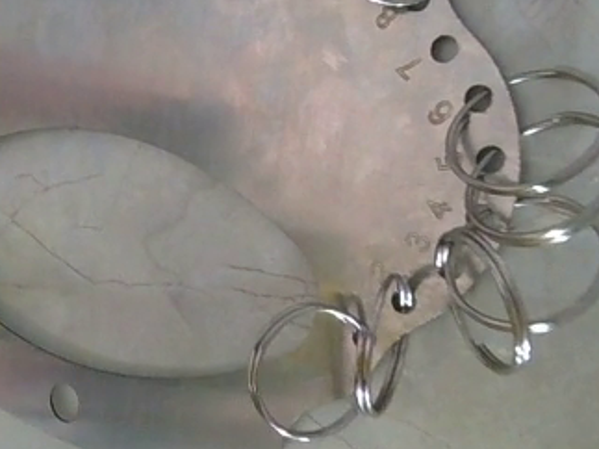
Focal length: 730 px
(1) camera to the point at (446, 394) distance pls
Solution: Its depth is about 0.121 metres.
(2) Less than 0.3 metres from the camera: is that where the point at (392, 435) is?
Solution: Yep.
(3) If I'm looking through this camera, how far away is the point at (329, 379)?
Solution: Roughly 0.131 metres.
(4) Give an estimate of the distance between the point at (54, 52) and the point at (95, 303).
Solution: 0.057 metres or so.
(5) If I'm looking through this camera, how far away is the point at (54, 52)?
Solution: The camera is 0.160 metres from the point at (54, 52).
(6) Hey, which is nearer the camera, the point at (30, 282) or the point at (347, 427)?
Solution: The point at (347, 427) is in front.
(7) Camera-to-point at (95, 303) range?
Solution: The camera is 0.157 metres from the point at (95, 303).
